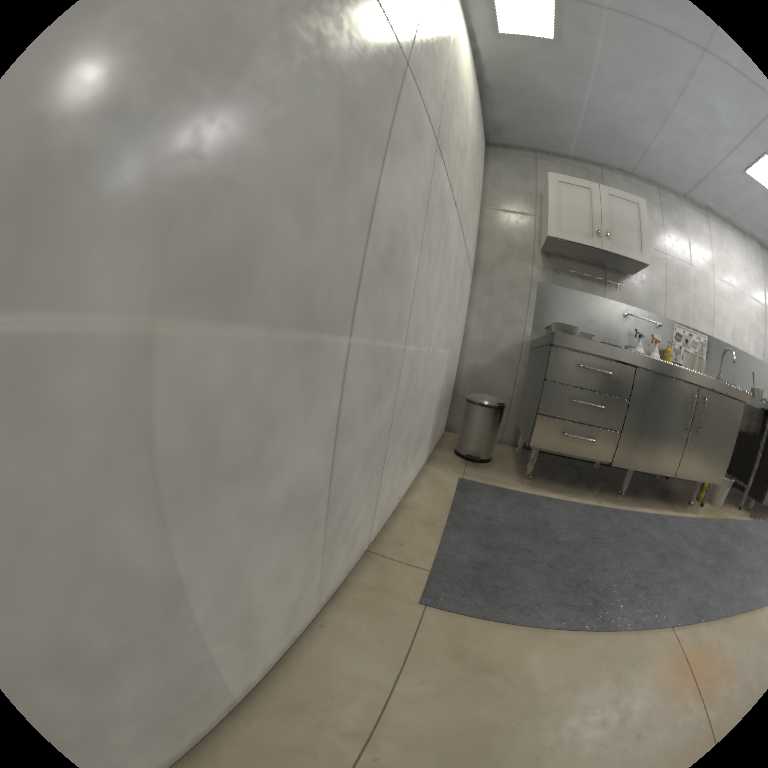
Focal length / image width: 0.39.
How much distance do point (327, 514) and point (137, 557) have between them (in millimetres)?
359

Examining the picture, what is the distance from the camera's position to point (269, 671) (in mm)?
334

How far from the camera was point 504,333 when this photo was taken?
6.606ft

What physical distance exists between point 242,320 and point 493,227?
2.283 m

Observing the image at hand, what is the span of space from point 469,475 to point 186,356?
1.484 m

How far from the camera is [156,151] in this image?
104mm

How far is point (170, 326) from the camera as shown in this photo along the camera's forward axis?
6.43 inches

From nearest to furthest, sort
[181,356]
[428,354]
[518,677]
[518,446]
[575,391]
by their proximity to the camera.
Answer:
[181,356] < [518,677] < [428,354] < [575,391] < [518,446]

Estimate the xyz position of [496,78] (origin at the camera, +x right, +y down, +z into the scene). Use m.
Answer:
(0.729, -1.981, 1.072)

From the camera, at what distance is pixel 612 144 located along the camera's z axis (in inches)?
48.35

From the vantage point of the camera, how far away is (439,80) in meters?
0.525

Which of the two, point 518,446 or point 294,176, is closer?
point 294,176

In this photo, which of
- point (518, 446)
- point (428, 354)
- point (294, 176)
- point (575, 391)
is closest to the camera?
point (294, 176)

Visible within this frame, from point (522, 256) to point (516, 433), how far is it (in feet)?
4.368

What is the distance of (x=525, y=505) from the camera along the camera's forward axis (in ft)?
3.806

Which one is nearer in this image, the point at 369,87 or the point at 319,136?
the point at 319,136

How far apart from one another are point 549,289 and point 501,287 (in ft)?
1.214

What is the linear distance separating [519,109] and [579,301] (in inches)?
59.95

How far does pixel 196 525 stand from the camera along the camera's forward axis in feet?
0.679

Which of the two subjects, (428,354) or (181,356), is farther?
(428,354)

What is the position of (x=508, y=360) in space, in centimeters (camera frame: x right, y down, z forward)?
(90.7, -17.1, 202.1)

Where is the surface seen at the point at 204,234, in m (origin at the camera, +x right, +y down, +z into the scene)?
(-0.130, -0.108, 0.167)

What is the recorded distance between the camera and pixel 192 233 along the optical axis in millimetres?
158
